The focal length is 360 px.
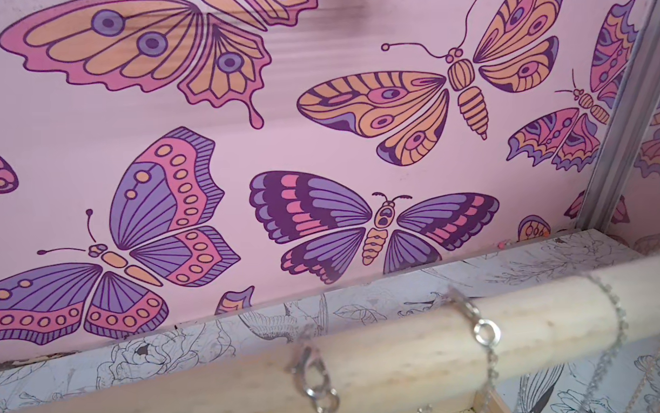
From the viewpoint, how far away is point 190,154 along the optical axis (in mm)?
390

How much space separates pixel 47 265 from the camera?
0.379m

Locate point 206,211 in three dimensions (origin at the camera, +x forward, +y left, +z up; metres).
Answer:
(0.416, 0.142, -0.007)

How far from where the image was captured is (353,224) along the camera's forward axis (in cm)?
48.8

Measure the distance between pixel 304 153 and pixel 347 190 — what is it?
0.239 ft

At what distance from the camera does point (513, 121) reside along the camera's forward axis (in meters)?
0.515

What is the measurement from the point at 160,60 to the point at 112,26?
0.043 meters

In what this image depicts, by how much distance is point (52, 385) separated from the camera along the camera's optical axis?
351 mm

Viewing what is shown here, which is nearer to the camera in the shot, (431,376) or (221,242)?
(431,376)

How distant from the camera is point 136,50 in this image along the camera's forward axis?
0.344m

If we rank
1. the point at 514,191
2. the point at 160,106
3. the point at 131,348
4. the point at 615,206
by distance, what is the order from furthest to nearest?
the point at 615,206 → the point at 514,191 → the point at 131,348 → the point at 160,106

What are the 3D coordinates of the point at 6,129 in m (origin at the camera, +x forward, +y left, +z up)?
(0.332, 0.292, 0.064)

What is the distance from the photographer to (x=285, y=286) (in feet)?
1.600

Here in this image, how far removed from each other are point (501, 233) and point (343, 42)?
0.382m

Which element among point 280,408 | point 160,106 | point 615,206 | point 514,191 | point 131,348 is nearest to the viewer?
point 280,408

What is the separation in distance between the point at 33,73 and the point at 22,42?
2.2 cm

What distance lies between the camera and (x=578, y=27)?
1.614ft

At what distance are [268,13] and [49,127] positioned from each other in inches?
8.98

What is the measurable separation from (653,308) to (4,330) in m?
0.539

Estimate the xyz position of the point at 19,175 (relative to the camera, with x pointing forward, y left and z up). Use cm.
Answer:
(34.6, 29.5, 2.6)

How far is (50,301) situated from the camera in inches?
15.43

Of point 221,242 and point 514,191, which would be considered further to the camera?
point 514,191

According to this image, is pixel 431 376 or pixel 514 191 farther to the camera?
pixel 514 191
